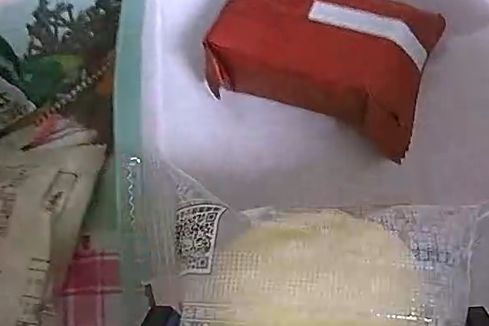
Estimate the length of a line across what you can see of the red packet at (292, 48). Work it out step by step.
Physical span ≈ 7.4 cm
Opposite edges: (212, 23), (419, 88)
Span in the image = √((419 - 212)² + (88 - 23)²) = 217 px
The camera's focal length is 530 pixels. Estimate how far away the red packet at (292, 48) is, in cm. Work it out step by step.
Depth = focal length × physical span / span in the image = 530 × 7.4 / 217 = 18.1 cm
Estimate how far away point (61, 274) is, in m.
0.162
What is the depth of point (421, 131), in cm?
18.7
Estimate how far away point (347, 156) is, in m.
0.183
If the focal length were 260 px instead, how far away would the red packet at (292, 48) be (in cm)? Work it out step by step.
Depth = focal length × physical span / span in the image = 260 × 7.4 / 217 = 8.9 cm
